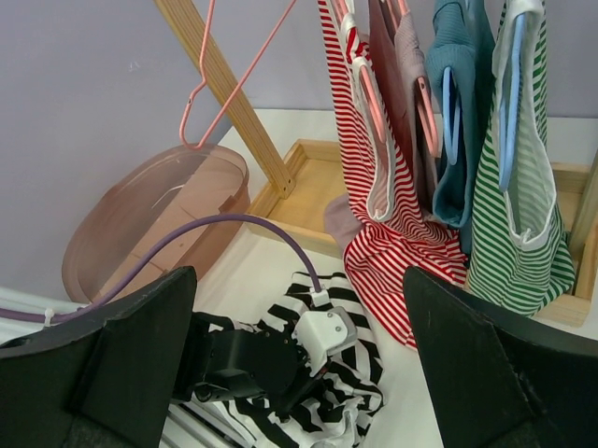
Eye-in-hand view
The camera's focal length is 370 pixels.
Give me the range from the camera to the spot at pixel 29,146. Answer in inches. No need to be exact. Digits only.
28

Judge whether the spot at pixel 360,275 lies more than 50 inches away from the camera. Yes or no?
No

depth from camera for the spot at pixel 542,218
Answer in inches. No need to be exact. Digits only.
10

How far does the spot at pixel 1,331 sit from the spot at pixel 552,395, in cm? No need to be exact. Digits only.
38

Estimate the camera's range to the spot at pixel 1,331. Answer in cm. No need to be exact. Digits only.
30

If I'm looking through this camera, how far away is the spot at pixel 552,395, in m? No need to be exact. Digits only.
0.06

